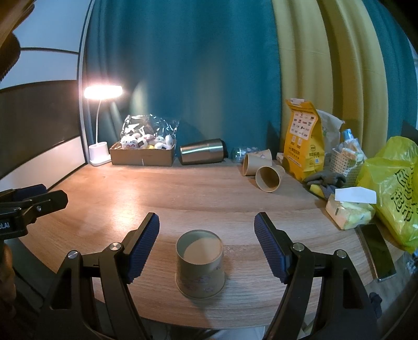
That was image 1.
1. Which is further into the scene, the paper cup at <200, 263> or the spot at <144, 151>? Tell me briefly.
The farther one is the spot at <144, 151>.
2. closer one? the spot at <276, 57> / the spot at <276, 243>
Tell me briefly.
The spot at <276, 243> is closest.
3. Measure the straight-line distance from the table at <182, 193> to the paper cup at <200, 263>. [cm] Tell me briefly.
Roughly 27.3 centimetres in a straight line.
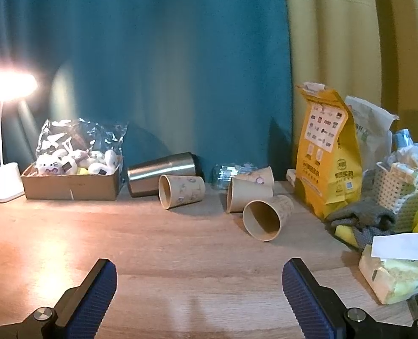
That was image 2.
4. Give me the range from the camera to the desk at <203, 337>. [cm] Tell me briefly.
Its depth is about 24.7 centimetres.
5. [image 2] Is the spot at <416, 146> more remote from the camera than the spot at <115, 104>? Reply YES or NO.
NO
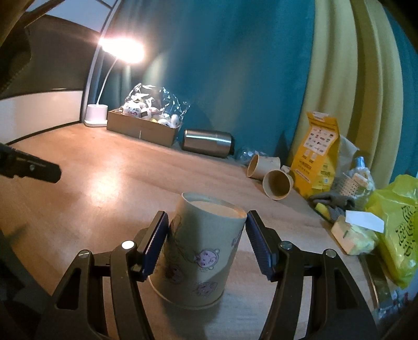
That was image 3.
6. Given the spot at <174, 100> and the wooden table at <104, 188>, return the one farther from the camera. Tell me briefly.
The spot at <174, 100> sits farther back.
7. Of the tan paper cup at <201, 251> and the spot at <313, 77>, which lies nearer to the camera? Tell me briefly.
The tan paper cup at <201, 251> sits closer.
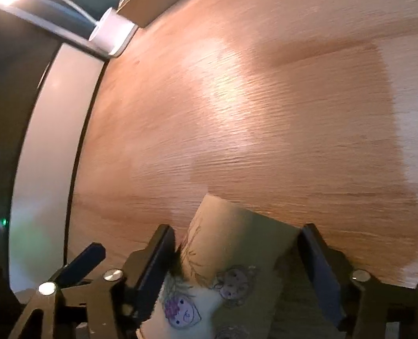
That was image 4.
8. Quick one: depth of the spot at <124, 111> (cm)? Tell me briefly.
Looks like 33.8 centimetres.
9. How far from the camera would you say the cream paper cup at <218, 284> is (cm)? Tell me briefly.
9.5 centimetres or so.
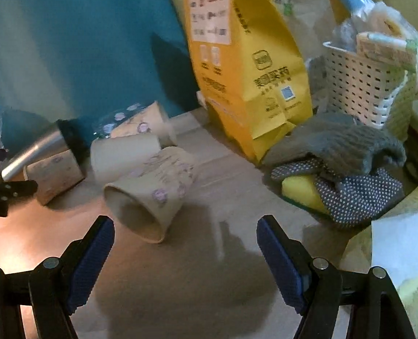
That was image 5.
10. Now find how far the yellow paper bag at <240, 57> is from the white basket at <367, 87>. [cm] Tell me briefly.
13.2 centimetres
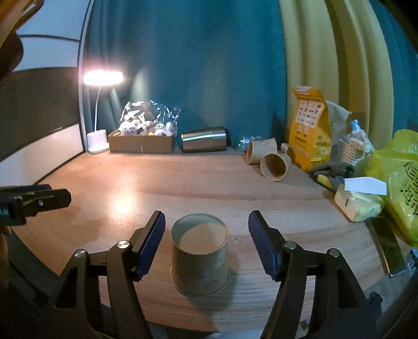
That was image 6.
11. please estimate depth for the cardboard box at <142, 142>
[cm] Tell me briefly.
Its depth is about 51.8 centimetres.
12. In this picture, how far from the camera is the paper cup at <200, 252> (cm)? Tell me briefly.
The camera is 12.0 centimetres from the paper cup at <200, 252>.
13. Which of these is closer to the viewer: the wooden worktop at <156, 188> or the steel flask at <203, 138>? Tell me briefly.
The wooden worktop, by the look of it.
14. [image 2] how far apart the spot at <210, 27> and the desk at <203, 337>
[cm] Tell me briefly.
They're about 59.4 centimetres apart.
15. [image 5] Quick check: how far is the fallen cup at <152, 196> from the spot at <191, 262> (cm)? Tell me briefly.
I get 6.7 centimetres.
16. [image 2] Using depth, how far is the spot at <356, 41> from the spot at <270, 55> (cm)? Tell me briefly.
Somewhere around 23.1 centimetres.
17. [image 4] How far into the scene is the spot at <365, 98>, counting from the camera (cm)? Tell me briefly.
Maybe 11.6 centimetres.
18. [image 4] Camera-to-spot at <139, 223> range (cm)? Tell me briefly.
It's 24.2 centimetres away.
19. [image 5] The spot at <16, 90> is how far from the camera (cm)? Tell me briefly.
Estimated at 28.9 centimetres.
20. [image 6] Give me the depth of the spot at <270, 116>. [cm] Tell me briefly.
58.0 centimetres or so.
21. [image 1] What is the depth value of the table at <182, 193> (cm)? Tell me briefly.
Roughly 41.0 centimetres from the viewpoint.
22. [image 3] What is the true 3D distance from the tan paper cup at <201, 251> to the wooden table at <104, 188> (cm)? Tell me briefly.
That's roughly 21.0 centimetres.
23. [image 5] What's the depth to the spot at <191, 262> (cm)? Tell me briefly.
Depth: 18.2 centimetres.
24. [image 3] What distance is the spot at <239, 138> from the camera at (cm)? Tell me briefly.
It's 58.7 centimetres away.
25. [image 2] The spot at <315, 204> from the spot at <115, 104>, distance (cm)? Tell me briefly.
Roughly 51.2 centimetres.
